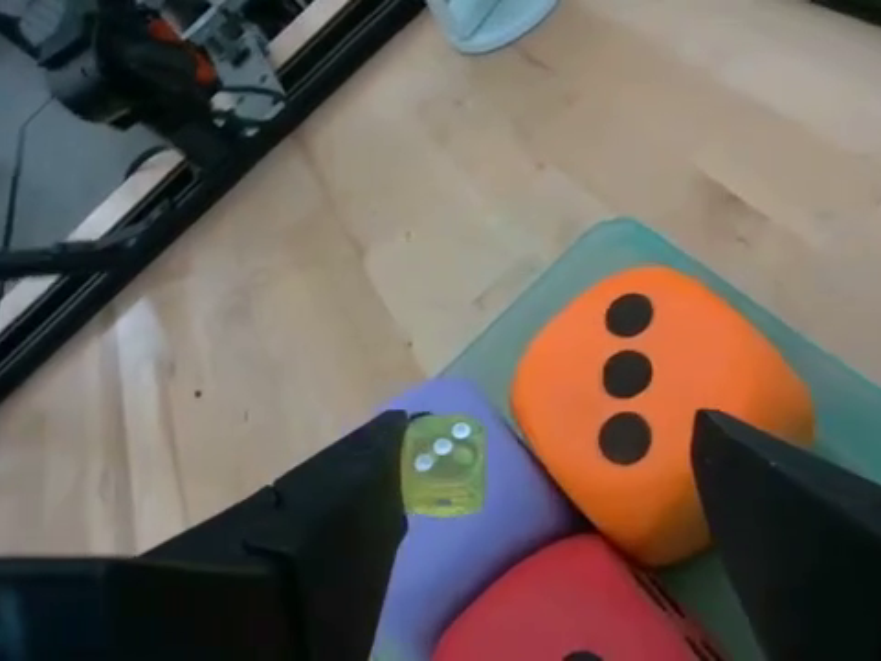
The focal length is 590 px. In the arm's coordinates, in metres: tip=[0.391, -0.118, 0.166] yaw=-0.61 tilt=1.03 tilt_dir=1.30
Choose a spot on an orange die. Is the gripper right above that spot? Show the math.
Orange die: at (659, 417)
Going straight down, the gripper lands at: (685, 551)
Error right in the picture: about 0.005 m (measured in the arm's xy plane; from this camera angle, the point appears left of the landing spot)
Error up in the picture: about 0.033 m
Picture right, in the arm's axes = (cos(yaw), sin(yaw)) = (cos(-0.61), sin(-0.61)) = (0.820, -0.573)
Picture up, in the arm's axes = (-sin(yaw), cos(yaw)) = (0.573, 0.820)
Move = error right * picture right + error up * picture up = 0.005 * (0.820, -0.573) + 0.033 * (0.573, 0.820) = (0.023, 0.024) m
Goal = tip + move = (0.391, -0.118) + (0.023, 0.024) = (0.414, -0.094) m
Distance to move = sqrt(0.023^2 + 0.024^2) = 0.033 m
Lined up (within 0.02 m)? 0.033 >= 0.02, so no
